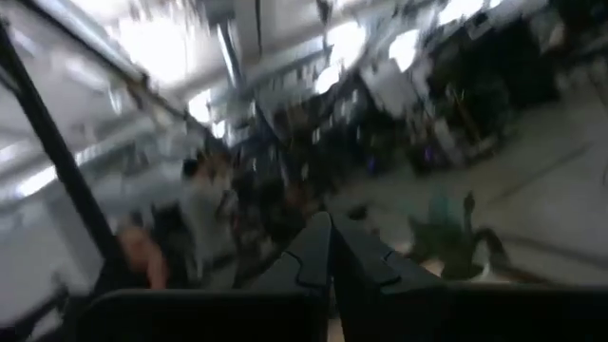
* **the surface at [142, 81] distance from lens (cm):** 279
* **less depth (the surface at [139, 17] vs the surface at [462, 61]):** surface at [139, 17]
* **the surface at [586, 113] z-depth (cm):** 314
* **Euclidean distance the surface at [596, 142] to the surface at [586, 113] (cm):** 66
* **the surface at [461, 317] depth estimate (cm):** 4
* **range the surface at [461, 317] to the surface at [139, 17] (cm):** 294
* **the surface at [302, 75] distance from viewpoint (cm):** 374
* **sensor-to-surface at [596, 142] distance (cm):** 268
